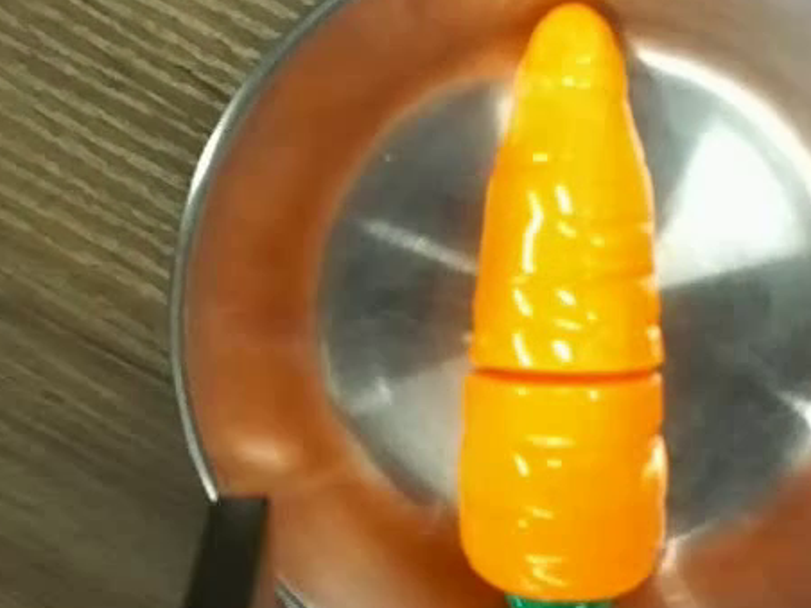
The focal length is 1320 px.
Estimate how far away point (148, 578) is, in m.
0.25
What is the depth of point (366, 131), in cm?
22.4
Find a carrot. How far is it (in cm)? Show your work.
Location: (560, 397)
Endpoints: (473, 337), (661, 344)
Size in pixels = sqrt((661 - 473)^2 + (344 - 337)^2) = 188 px
Physical size: about 2.9 cm
Distance = focal length * physical size / size in pixels = 1320 * 2.9 / 188 = 20.4 cm
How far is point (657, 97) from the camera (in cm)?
22.3
